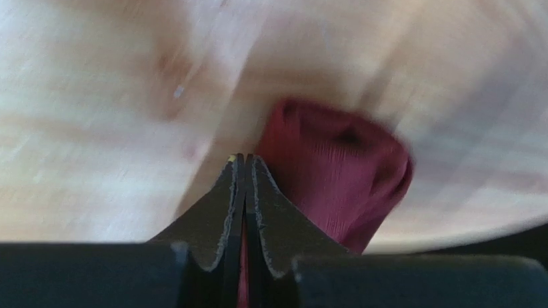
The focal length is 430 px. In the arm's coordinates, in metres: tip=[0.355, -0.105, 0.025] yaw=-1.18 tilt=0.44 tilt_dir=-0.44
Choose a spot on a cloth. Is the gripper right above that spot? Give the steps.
Cloth: pixel (340, 165)
Where the gripper would land: (230, 137)
Error right in the image ≈ 0.035 m
Error up in the image ≈ -0.005 m
Image right, in the arm's axes = (cos(yaw), sin(yaw)) = (cos(-1.18), sin(-1.18)) = (0.381, -0.925)
Image up, in the arm's axes = (-sin(yaw), cos(yaw)) = (0.925, 0.381)
Move = error right × image right + error up × image up = 0.035 × (0.381, -0.925) + (-0.005) × (0.925, 0.381) = (0.009, -0.034) m
New position = tip + move = (0.355, -0.105) + (0.009, -0.034) = (0.364, -0.139) m
Length of the move = √(0.009² + (-0.034)²) = 0.035 m
Lined up (within 0.02 m)? 0.035 ≥ 0.02, so no
